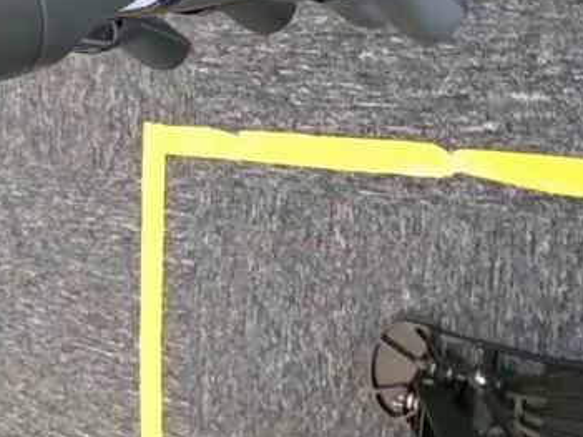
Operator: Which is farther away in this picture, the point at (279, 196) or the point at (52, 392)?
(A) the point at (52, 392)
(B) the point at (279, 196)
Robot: (A)
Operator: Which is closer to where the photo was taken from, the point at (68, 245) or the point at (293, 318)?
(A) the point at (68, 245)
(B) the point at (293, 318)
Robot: (B)
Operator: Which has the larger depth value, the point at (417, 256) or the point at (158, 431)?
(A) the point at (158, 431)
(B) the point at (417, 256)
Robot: (A)
